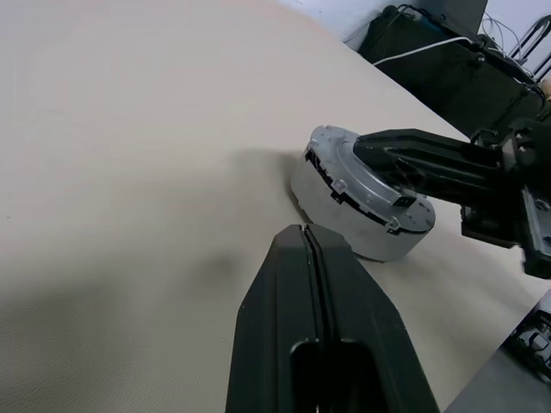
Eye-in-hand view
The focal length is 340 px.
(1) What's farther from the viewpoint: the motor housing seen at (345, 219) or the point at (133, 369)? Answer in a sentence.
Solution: The motor housing seen at (345, 219) is the farther one.
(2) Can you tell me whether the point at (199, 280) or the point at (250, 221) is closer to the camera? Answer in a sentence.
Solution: The point at (199, 280) is closer to the camera.
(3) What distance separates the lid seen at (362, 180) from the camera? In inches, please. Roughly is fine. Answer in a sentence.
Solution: It's 7 in away.
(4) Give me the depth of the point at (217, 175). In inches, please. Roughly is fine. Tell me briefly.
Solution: Maybe 8 in.
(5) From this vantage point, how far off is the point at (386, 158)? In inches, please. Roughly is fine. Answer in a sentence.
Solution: Its depth is about 7 in.
